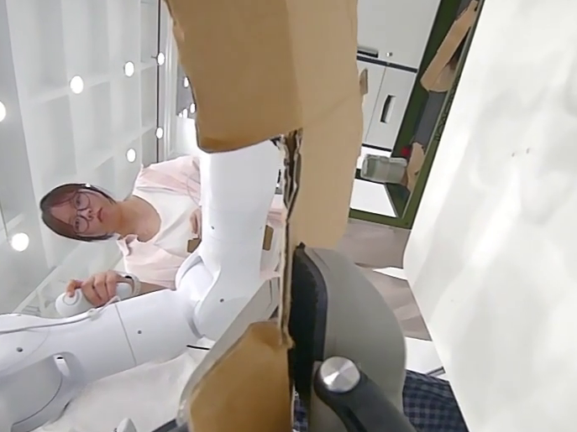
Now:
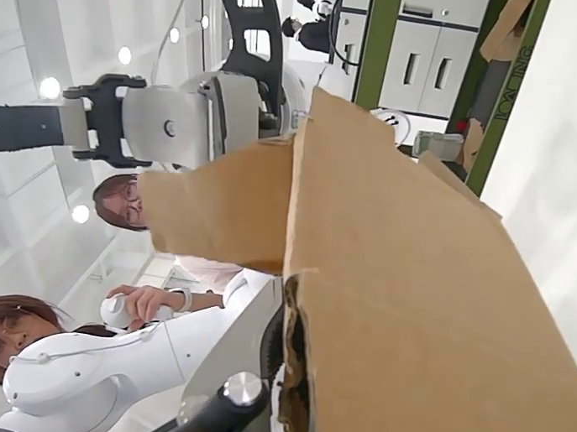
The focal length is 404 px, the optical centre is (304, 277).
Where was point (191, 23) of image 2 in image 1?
[146, 58]
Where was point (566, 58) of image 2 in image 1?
[492, 58]
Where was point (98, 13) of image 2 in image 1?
[51, 41]
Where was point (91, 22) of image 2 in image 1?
[42, 49]
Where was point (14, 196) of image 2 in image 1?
out of view
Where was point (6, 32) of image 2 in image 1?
out of view
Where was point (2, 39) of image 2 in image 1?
out of view
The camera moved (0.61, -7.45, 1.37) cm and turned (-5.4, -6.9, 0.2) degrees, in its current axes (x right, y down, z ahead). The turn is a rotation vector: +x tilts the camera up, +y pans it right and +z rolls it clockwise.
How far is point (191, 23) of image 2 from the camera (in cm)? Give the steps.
In image 1: (146, 58)
Lens distortion: too large to triangulate
Depth ~ 618.2 cm
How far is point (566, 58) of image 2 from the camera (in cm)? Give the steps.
In image 1: (492, 58)
Lens distortion: too large to triangulate
Depth ~ 37.9 cm
